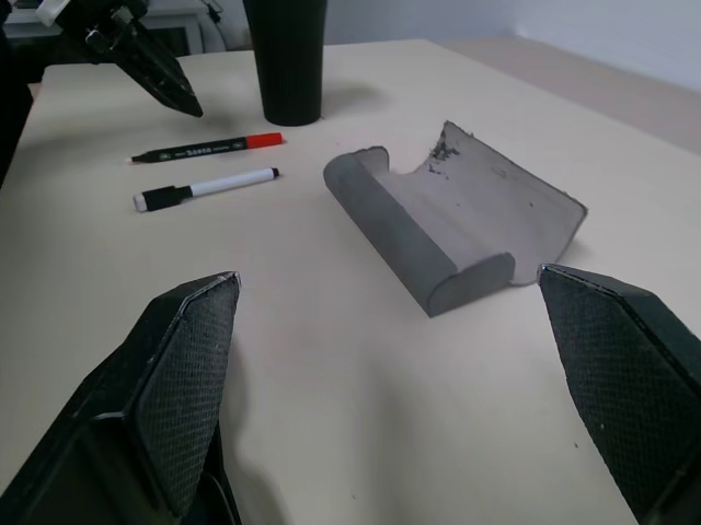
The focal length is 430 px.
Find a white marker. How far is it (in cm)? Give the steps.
Location: (164, 197)
Endpoints: (135, 204), (277, 171)
Apparent span = √((277 - 135)² + (204 - 171)²) = 146 px
Real span ≈ 10.1 cm
Distance from the camera = focal length · real span / apparent span = 430 · 10.1 / 146 = 29.7 cm
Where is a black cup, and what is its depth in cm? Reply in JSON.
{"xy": [298, 62], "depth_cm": 37.1}
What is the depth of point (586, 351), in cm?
8.1
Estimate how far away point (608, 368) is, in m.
0.074
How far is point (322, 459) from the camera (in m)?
0.164
